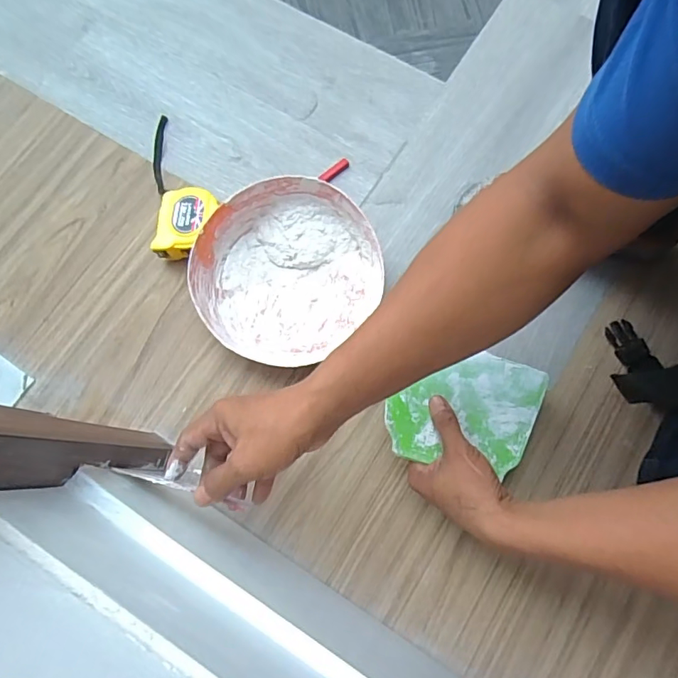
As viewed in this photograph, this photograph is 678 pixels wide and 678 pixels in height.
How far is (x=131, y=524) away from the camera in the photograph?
34.9cm

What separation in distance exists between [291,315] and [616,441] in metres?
0.387

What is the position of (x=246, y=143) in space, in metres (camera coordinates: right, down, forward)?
(-0.119, -0.254, 0.638)

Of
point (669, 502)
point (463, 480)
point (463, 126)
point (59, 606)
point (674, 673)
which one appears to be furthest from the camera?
point (463, 126)

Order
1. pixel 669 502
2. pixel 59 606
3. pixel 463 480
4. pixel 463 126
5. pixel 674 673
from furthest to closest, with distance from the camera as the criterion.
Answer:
1. pixel 463 126
2. pixel 674 673
3. pixel 463 480
4. pixel 669 502
5. pixel 59 606

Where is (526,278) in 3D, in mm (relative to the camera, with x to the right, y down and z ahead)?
(132, -42, 346)

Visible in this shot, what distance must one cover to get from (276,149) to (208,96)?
0.124 m

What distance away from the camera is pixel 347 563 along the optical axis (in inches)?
20.13

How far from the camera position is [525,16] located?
0.674 metres

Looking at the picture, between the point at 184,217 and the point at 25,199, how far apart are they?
0.747 feet

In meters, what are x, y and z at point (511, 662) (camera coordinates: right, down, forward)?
(0.169, 0.317, 0.482)

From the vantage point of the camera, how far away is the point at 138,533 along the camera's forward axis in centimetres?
34.7

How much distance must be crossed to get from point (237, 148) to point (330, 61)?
0.175m

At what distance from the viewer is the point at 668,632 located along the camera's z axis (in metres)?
0.488

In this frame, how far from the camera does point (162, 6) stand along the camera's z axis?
0.686m

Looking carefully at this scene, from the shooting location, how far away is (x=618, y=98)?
26.0 centimetres

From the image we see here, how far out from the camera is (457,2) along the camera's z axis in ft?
2.220

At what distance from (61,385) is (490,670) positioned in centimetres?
54.4

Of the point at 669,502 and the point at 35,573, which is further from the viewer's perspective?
the point at 669,502

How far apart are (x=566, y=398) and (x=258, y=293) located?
37.1cm

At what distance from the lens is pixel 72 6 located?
0.691 m

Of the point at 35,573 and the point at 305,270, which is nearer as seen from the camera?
the point at 35,573

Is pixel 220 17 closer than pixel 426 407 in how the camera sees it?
No
